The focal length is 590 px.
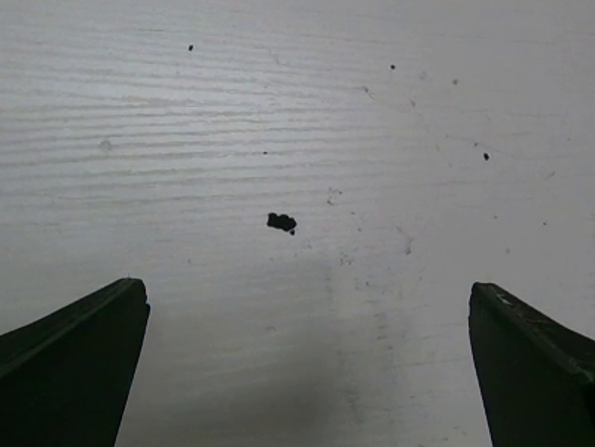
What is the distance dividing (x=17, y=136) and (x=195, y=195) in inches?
2.23

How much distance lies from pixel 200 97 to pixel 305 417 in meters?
0.115

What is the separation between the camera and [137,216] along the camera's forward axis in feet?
0.625

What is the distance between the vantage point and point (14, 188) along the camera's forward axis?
181mm

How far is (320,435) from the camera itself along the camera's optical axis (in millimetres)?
204

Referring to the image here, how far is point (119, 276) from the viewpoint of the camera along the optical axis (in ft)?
0.619

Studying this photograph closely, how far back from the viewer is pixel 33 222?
0.183 meters

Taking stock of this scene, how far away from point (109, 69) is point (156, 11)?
0.025 meters

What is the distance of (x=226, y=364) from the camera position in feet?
0.645

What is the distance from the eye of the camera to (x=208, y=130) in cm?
19.7

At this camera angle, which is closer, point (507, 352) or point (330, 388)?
point (507, 352)

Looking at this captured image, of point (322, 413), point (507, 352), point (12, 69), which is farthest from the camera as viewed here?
point (322, 413)

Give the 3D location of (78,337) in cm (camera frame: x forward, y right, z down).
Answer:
(11.3, -4.2, 2.2)

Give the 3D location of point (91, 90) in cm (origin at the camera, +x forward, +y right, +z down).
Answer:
(18.8, -6.5, -4.2)

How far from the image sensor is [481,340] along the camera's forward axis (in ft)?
0.448

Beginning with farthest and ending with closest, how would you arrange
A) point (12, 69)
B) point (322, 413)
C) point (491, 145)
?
point (491, 145) > point (322, 413) > point (12, 69)

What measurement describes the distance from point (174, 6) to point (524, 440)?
0.166 m

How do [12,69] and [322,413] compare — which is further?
[322,413]

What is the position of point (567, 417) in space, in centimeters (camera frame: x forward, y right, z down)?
(8.8, 4.2, 3.0)

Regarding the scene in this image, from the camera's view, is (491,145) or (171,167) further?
(491,145)

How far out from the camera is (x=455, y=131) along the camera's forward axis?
8.74 inches

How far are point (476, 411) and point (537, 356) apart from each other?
13.3 cm

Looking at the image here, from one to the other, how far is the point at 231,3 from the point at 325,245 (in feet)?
0.291
